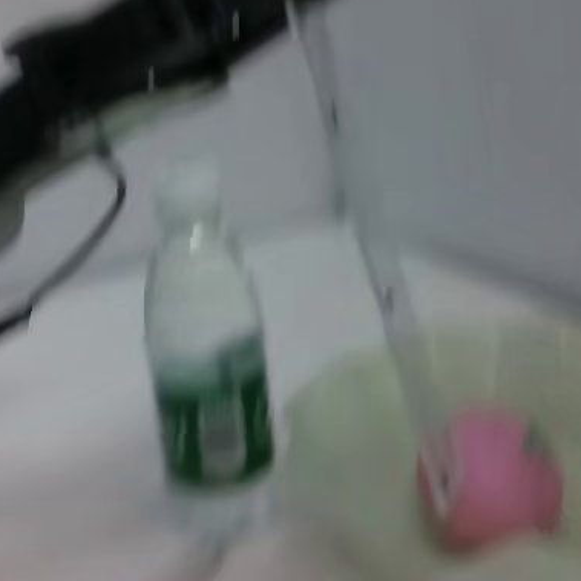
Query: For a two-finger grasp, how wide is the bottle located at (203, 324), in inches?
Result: 2.2
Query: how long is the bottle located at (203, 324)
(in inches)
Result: 7.3
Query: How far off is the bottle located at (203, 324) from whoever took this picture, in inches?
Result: 17.3
